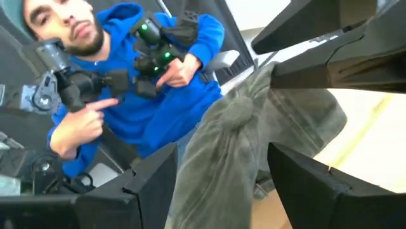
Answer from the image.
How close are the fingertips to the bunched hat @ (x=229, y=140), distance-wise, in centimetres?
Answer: 0.6 centimetres.
